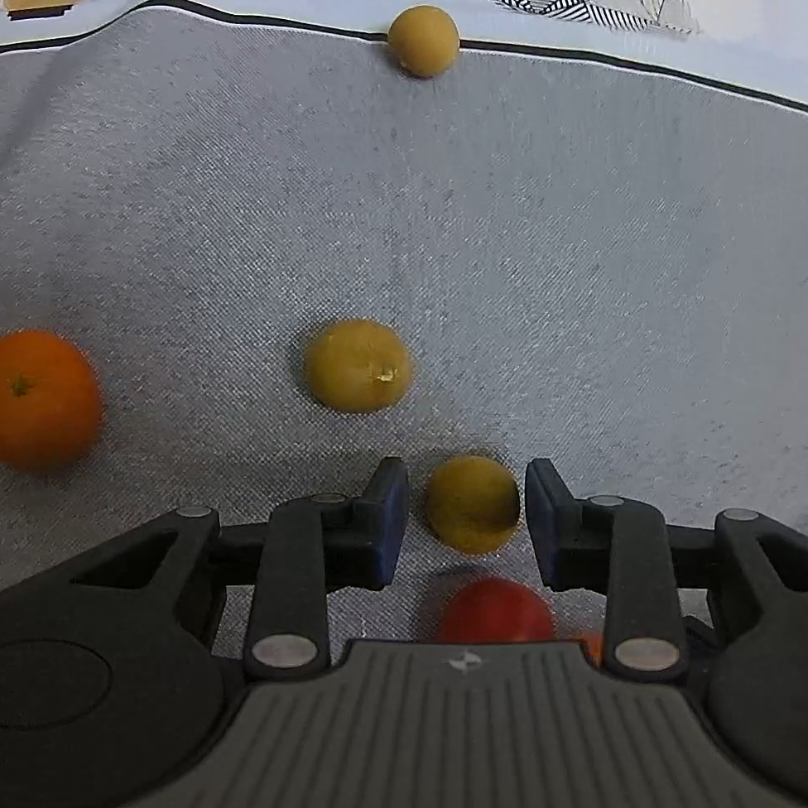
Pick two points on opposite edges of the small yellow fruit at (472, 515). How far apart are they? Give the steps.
Real size ≈ 2.7 cm
Opposite edges: (472, 455), (472, 554)
Size in pixels = 554 − 455 = 99 px
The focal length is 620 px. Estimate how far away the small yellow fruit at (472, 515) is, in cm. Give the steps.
Distance = focal length × real size ÷ size in pixels = 620 × 2.7 ÷ 99 = 16.9 cm
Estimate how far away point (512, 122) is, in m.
0.231
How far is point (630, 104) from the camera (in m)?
0.251
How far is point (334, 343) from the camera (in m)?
0.159
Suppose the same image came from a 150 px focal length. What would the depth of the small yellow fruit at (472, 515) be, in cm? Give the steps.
Distance = focal length × real size ÷ size in pixels = 150 × 2.7 ÷ 99 = 4.1 cm
